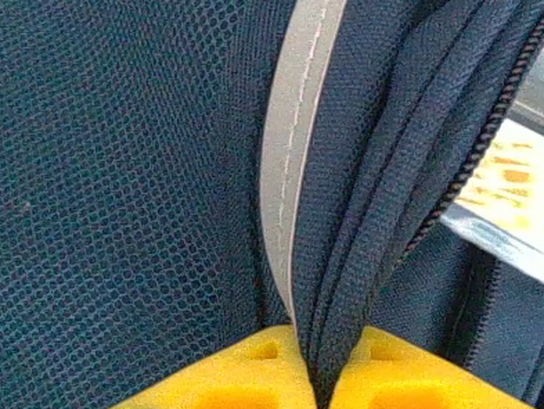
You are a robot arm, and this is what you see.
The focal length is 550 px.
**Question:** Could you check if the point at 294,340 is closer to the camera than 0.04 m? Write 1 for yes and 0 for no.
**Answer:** 0

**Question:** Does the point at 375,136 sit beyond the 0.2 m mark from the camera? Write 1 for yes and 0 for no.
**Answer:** 0

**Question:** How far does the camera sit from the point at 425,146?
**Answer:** About 0.076 m

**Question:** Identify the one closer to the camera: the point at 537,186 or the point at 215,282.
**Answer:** The point at 537,186

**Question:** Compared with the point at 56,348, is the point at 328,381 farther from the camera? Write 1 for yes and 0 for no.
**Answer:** 0

